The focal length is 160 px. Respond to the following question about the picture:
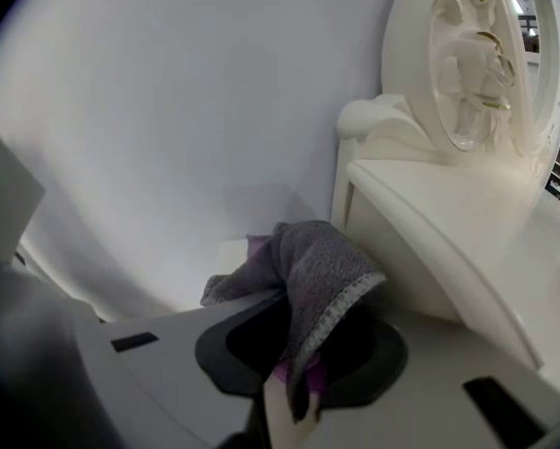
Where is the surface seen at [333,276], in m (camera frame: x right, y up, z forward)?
(0.027, -0.027, 0.075)

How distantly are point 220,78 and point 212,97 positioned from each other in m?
0.014

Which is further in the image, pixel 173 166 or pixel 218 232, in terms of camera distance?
pixel 218 232

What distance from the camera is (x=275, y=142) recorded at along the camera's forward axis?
0.111 metres

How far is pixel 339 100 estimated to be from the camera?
9.0cm

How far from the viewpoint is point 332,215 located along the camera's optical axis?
0.493ft

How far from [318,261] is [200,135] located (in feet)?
0.401

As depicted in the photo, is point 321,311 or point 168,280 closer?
point 321,311

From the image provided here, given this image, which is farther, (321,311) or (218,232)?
(218,232)

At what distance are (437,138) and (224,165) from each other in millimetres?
163

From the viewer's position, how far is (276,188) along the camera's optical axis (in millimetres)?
136

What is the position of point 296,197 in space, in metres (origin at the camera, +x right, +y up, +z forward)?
(0.015, 0.025, 0.142)

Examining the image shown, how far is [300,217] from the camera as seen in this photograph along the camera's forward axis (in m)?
0.156

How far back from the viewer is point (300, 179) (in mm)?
131

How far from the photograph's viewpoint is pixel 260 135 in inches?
4.24

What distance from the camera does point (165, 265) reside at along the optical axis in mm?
193

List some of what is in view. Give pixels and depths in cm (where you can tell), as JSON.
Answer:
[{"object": "cream dressing tabletop", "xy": [464, 211]}, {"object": "grey-and-purple cloth", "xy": [314, 257], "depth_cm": 8.9}, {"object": "ornate mirror", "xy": [479, 45]}]

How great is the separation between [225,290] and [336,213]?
11.6cm
